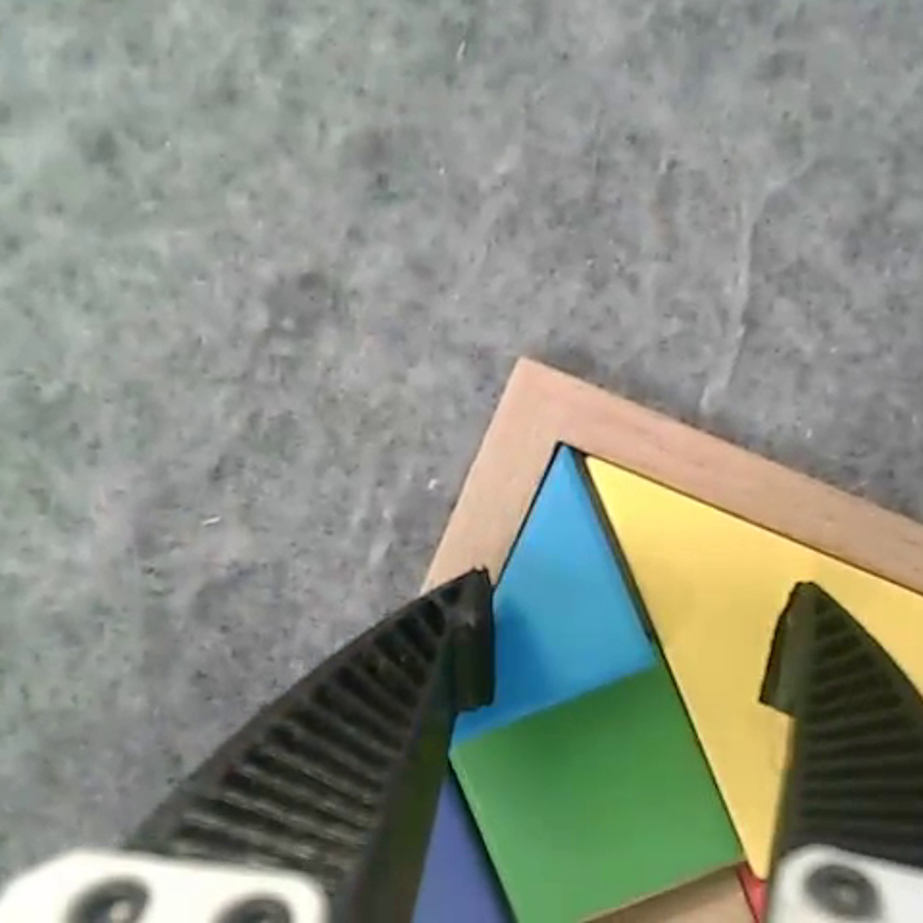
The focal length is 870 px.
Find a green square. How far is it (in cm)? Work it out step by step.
Pixel: (593, 797)
Edges: (488, 847), (704, 760)
Apparent size = sqrt((704 - 488)**2 + (847 - 760)**2) = 233 px
True size ~ 3.7 cm
Depth = focal length * true size / apparent size = 870 * 3.7 / 233 = 13.8 cm
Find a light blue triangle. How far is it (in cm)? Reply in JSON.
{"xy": [568, 625], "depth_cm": 13.3}
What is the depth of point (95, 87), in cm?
14.4
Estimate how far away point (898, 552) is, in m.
0.14
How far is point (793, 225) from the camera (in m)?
0.14
